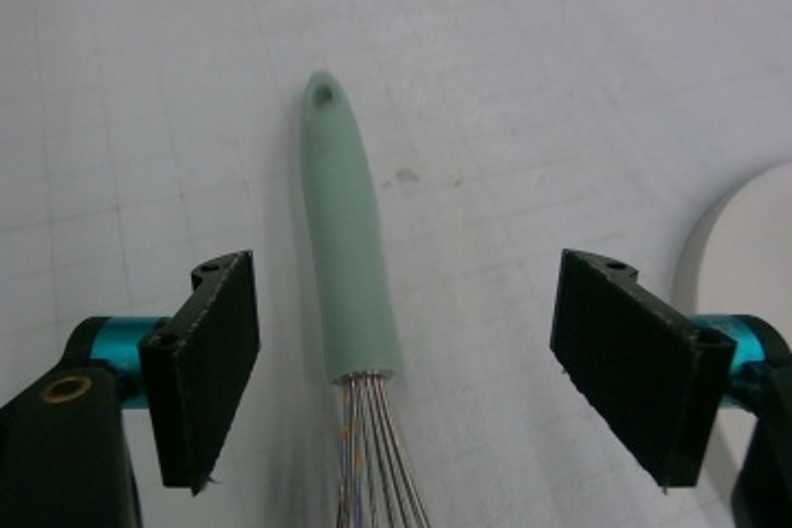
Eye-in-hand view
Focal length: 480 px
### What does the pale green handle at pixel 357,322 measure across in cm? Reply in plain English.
Just about 2.3 cm.

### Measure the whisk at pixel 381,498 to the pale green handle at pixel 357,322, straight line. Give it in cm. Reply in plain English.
It comes to 5.3 cm.

